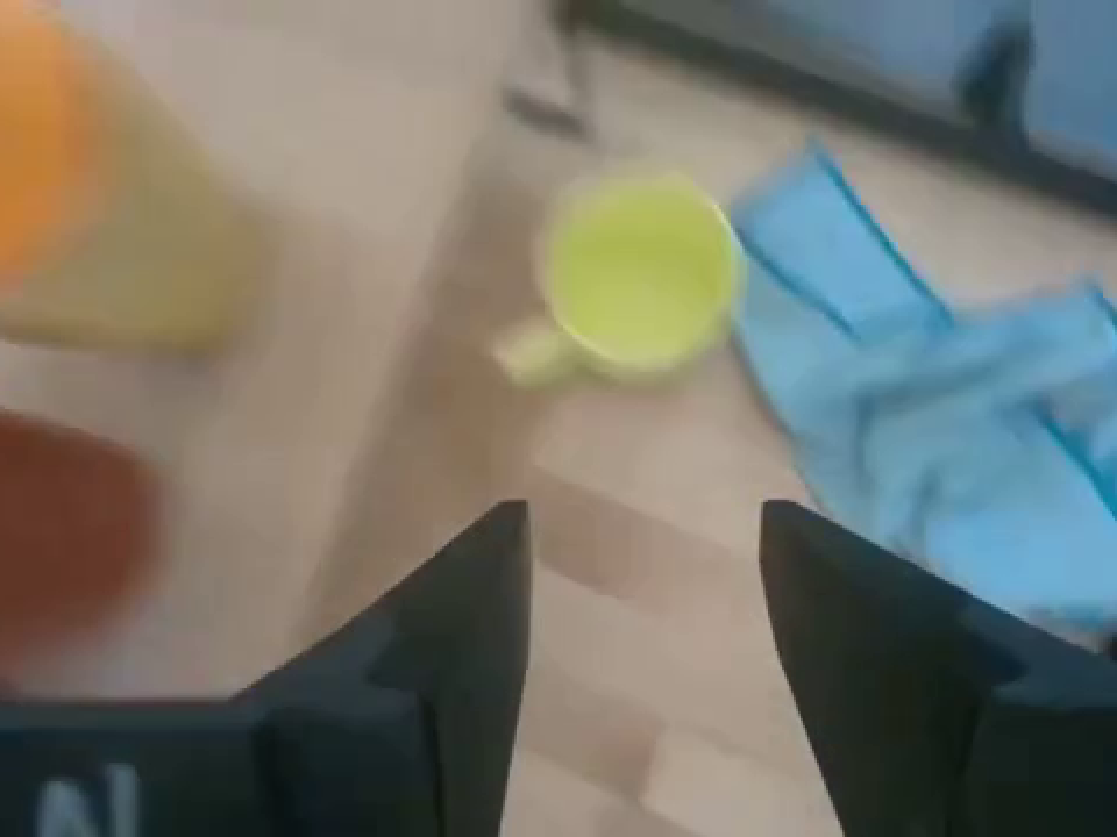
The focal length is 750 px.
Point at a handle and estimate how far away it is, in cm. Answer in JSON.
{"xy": [538, 356], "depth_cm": 42.5}
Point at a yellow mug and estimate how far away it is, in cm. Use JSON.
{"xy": [641, 256], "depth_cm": 34.9}
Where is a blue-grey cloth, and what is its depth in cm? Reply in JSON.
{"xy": [1071, 477], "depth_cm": 35.8}
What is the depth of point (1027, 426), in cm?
36.4
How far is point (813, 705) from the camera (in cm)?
8.8
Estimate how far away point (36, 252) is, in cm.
17.8
